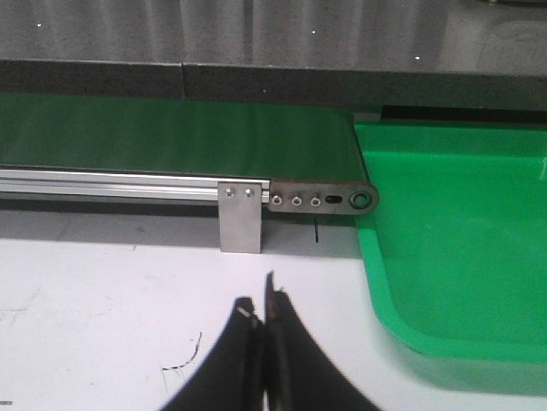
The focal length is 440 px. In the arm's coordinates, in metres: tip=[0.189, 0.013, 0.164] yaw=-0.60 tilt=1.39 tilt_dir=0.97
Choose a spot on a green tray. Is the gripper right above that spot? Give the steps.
Green tray: at (456, 255)
Spot straight below the gripper: below the image
Offset right in the image ≈ 0.160 m
Offset up in the image ≈ 0.212 m
Image right, in the arm's axes = (cos(yaw), sin(yaw)) = (cos(-0.60), sin(-0.60)) = (0.825, -0.565)
Image up, in the arm's axes = (-sin(yaw), cos(yaw)) = (0.565, 0.825)
Move = offset right × image right + offset up × image up = 0.160 × (0.825, -0.565) + 0.212 × (0.565, 0.825) = (0.252, 0.084) m
New position = tip + move = (0.189, 0.013) + (0.252, 0.084) = (0.441, 0.097) m
Length of the move = √(0.252² + 0.084²) = 0.266 m
Lined up (within 0.02 m)? 0.266 ≥ 0.02, so no
